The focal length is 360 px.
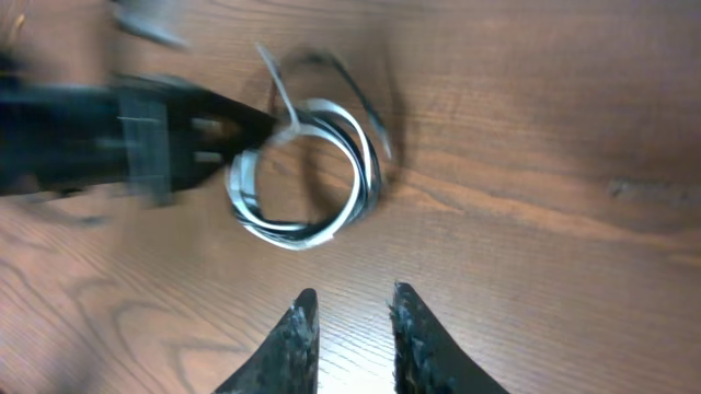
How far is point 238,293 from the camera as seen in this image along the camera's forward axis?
1.228 ft

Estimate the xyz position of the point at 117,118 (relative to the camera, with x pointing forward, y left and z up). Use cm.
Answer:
(18.3, 11.9, 4.0)

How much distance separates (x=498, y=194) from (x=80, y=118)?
0.29 meters

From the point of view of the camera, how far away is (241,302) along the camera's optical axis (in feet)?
1.22

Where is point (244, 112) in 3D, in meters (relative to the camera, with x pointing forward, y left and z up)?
(0.239, 0.069, 0.056)

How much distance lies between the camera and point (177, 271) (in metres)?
0.41

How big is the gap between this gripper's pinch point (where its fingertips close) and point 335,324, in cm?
24.5

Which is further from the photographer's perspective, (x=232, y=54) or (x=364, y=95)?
(x=232, y=54)

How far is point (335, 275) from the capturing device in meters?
0.34

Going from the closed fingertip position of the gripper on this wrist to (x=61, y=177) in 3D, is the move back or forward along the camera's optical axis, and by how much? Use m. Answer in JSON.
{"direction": "forward", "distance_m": 0.080}

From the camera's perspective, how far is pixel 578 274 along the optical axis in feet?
0.86

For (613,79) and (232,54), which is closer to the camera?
(613,79)

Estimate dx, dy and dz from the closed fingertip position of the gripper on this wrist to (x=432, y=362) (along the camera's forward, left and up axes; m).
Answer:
(-0.032, -0.015, 0.005)

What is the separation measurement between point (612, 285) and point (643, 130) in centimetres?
11.9

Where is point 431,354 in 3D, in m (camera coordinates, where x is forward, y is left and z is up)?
(0.066, -0.016, -0.029)

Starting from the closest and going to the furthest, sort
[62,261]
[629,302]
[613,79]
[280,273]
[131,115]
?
[131,115] < [629,302] < [613,79] < [280,273] < [62,261]

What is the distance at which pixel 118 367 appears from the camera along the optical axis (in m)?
0.42

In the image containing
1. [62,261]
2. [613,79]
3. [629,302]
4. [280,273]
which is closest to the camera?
[629,302]

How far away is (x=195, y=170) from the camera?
216 mm

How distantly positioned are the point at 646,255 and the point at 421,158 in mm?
181

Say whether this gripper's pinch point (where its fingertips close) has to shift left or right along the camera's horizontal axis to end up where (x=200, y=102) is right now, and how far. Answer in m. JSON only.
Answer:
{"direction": "left", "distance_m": 0.086}

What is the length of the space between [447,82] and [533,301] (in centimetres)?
20.5

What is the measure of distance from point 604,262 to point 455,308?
113 millimetres

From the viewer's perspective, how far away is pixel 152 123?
18.7 cm

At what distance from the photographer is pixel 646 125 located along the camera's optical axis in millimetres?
265

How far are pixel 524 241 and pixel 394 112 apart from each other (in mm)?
167

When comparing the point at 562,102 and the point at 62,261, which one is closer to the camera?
the point at 562,102
